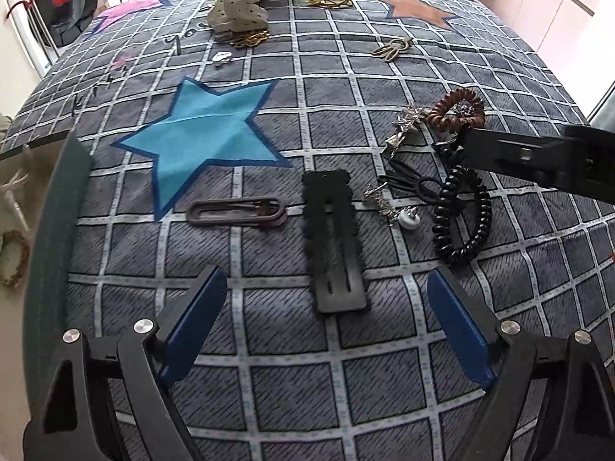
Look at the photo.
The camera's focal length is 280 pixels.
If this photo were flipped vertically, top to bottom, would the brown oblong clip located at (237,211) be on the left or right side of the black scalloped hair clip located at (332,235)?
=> left
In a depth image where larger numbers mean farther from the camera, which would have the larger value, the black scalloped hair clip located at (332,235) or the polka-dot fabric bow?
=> the polka-dot fabric bow
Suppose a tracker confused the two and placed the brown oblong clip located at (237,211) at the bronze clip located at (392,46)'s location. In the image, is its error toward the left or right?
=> right
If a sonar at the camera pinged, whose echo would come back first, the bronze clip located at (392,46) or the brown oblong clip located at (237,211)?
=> the brown oblong clip
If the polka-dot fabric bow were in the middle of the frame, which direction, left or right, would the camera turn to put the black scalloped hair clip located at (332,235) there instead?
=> right
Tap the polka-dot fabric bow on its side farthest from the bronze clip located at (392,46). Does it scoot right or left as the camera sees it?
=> right
